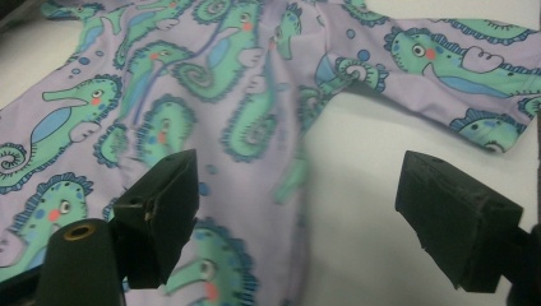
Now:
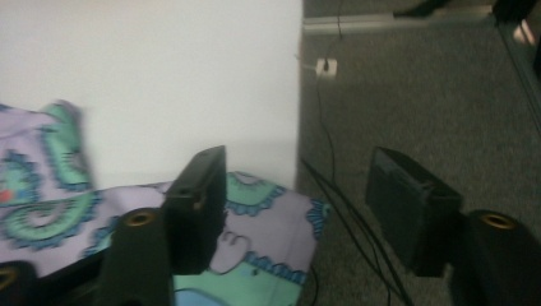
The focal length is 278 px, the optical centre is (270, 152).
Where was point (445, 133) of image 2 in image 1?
out of view
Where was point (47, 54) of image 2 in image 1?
out of view
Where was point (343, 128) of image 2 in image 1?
hidden
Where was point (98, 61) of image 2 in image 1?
out of view
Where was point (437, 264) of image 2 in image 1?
on the gripper
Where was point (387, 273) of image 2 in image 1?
hidden
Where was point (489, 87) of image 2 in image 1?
out of view
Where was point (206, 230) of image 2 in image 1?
on the gripper
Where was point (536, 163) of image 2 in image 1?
out of view
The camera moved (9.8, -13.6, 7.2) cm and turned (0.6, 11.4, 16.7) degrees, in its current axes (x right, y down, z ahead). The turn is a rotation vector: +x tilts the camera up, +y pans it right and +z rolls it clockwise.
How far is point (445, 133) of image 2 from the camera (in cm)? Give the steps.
In image 1: out of view, so can't triangulate
Depth by eye ≈ 81.7 cm
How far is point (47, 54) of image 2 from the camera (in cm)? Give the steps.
In image 1: out of view, so can't triangulate
Depth by eye ≈ 24.2 cm
